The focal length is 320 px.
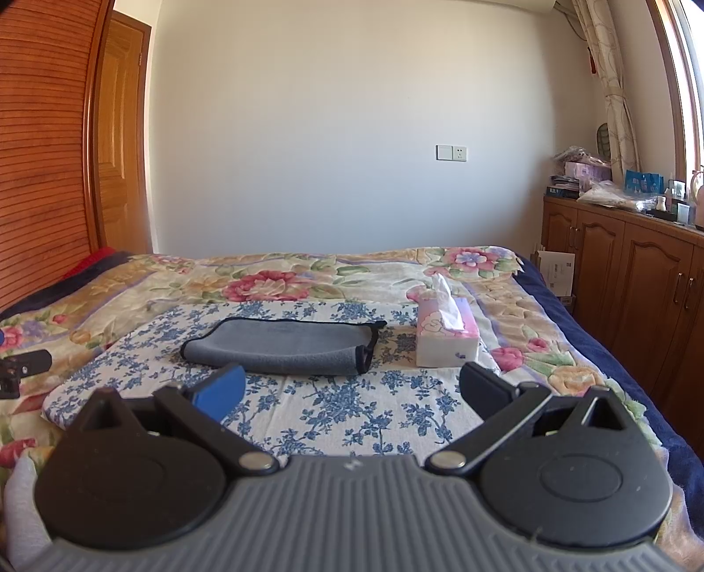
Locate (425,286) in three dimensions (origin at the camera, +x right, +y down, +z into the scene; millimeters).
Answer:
(183, -4, 832)

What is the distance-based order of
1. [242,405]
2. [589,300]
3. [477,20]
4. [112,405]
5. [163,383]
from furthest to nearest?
[477,20]
[589,300]
[163,383]
[242,405]
[112,405]

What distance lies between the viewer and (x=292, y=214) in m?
1.81

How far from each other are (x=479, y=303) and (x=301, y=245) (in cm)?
132.0

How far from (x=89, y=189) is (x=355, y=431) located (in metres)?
1.18

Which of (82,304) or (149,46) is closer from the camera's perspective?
(82,304)

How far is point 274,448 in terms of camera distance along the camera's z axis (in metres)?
0.30

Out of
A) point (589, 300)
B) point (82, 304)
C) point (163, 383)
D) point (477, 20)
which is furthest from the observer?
point (477, 20)

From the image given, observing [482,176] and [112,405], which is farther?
[482,176]

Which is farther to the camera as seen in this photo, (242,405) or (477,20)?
(477,20)

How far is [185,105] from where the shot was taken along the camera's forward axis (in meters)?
1.61

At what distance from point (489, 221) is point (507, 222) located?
4.45 inches

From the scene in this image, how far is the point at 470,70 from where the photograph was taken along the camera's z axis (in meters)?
1.44

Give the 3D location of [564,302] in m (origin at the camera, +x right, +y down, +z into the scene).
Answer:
(1.014, 0.070, 1.340)

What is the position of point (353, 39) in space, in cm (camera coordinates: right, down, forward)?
(-0.7, -139.1, 143.3)

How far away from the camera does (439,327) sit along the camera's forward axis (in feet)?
1.48

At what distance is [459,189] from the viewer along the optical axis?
1676 millimetres

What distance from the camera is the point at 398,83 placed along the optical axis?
4.955 feet

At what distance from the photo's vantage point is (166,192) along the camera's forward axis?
1.81 m

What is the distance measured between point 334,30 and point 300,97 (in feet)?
1.53

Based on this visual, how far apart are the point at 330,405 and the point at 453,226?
1.56m

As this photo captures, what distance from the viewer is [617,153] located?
3.626 feet

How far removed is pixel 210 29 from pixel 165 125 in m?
0.70
